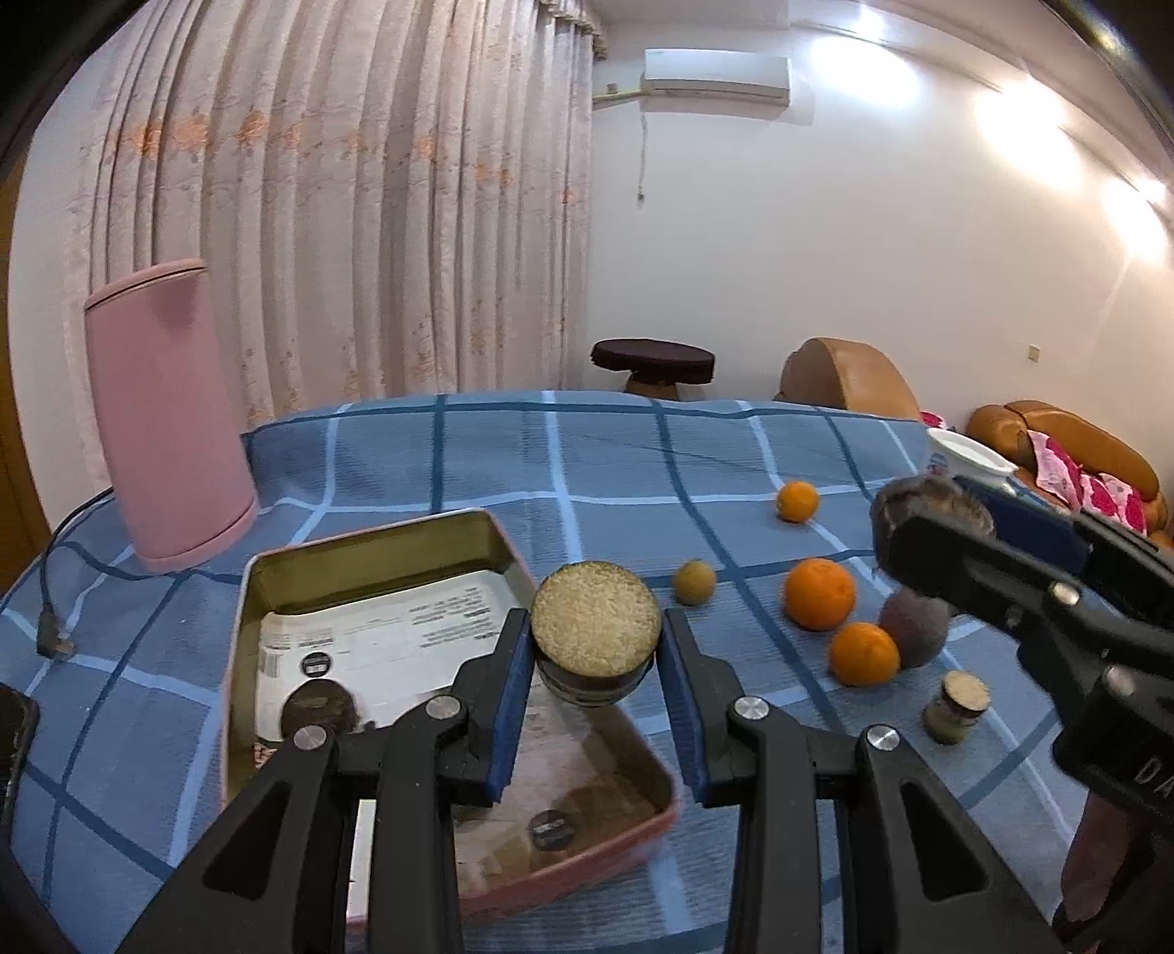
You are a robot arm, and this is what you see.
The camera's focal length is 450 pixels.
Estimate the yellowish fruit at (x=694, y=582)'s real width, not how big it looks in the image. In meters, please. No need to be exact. about 0.03 m
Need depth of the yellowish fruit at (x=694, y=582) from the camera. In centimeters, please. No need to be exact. about 26 cm
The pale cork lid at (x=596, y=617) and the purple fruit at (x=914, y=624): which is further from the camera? the purple fruit
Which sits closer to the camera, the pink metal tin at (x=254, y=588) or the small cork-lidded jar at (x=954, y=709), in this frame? the small cork-lidded jar
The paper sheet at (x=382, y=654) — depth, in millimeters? about 212 mm
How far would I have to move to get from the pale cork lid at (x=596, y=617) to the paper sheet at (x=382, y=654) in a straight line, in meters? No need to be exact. about 0.16 m
